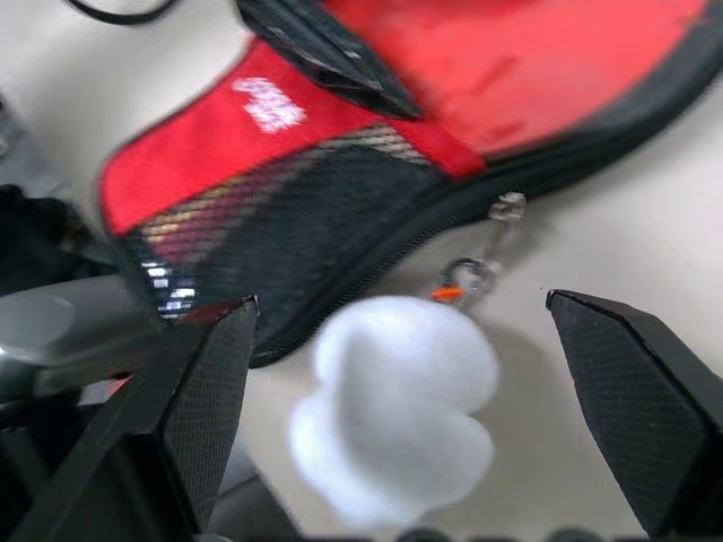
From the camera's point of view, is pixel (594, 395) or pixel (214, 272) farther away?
pixel (214, 272)
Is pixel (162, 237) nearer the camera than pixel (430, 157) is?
No.
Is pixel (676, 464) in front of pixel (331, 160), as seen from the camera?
Yes.
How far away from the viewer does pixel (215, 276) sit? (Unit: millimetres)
152
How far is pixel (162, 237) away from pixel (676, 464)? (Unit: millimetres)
159
